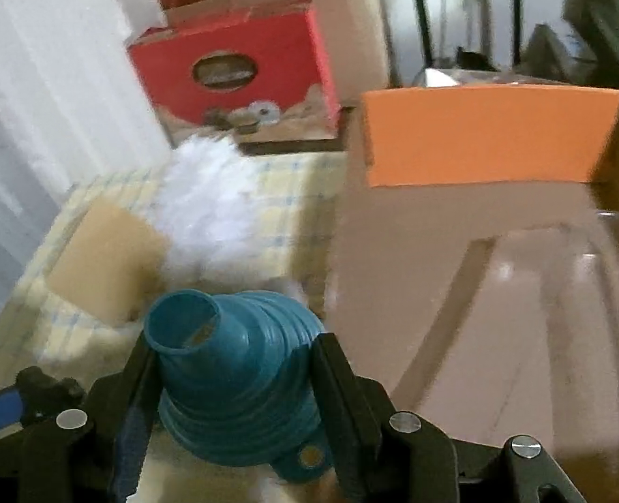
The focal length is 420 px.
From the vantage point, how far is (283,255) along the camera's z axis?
34.2 centimetres

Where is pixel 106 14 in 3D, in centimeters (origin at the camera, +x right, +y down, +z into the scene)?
(-27.6, -33.8, 47.7)

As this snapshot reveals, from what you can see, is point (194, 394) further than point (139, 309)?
No

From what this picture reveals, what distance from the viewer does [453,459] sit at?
0.073 metres

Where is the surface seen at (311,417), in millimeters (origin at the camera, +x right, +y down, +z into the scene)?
(2, 52, 125)

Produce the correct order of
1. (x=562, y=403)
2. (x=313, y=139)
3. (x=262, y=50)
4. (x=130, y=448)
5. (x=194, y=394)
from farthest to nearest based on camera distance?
(x=313, y=139)
(x=262, y=50)
(x=562, y=403)
(x=194, y=394)
(x=130, y=448)

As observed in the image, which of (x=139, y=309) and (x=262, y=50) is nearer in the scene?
(x=139, y=309)

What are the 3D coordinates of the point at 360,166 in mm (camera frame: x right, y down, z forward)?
(38, -61, 301)

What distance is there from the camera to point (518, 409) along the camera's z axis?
0.228 meters

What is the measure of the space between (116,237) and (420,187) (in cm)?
25.2

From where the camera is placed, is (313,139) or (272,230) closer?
(272,230)

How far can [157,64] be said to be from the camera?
2.092ft

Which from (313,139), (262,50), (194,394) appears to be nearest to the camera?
(194,394)

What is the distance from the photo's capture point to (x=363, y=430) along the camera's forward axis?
0.084 meters

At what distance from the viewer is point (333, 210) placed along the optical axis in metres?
0.365

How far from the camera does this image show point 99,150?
1.751 feet

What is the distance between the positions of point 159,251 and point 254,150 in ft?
1.656

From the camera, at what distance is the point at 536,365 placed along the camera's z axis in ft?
0.797

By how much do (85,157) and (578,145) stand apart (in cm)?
57.8

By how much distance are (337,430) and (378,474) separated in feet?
0.061

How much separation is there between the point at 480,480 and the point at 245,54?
0.657 m

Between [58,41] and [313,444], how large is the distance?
1.805ft

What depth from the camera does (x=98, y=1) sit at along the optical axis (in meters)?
0.458
